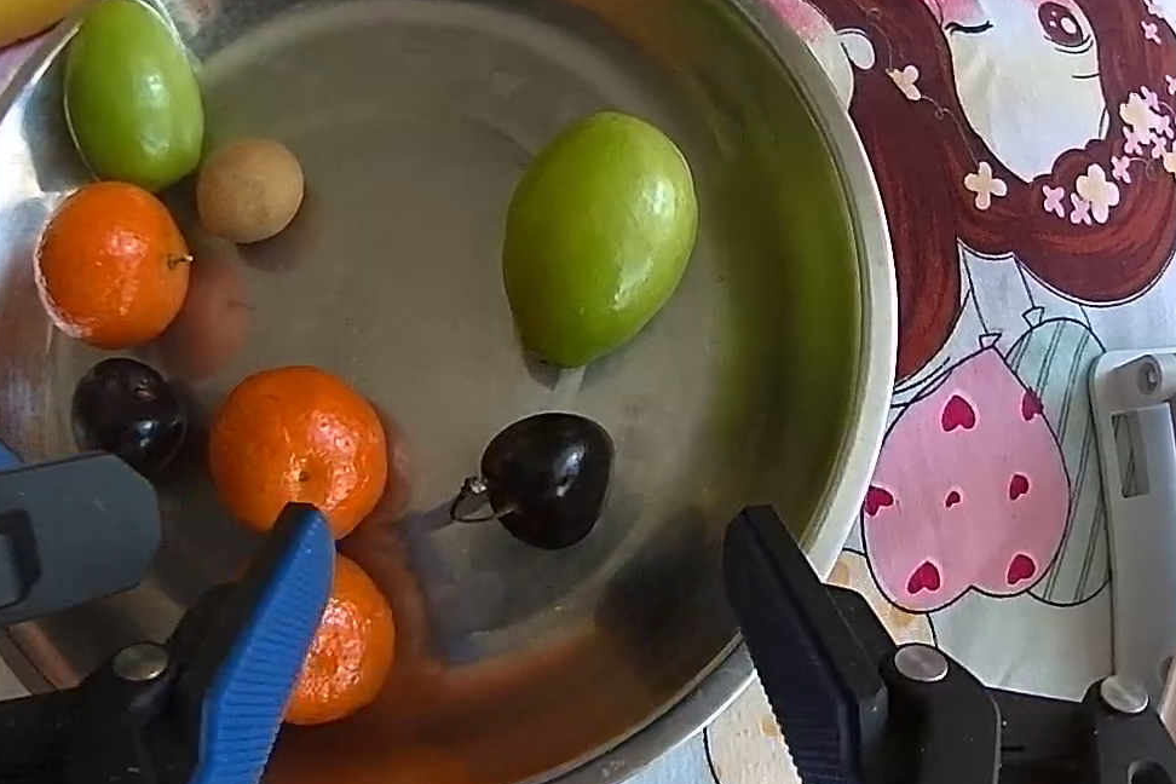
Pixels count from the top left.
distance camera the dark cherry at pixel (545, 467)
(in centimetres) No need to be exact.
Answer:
14 centimetres from the camera.
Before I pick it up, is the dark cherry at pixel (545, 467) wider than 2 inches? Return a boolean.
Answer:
false
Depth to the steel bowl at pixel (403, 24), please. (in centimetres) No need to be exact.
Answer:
Roughly 20 centimetres.
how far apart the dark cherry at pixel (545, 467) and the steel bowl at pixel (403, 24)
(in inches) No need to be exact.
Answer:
Somewhere around 5 inches.
